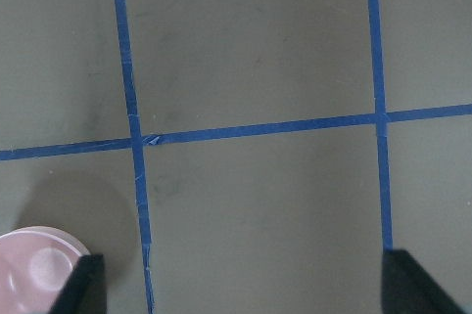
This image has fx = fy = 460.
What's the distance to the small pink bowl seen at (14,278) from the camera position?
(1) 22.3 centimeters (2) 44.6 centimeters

2

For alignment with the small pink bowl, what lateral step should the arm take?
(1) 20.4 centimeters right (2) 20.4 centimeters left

2

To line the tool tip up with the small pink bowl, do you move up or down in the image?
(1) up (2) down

2

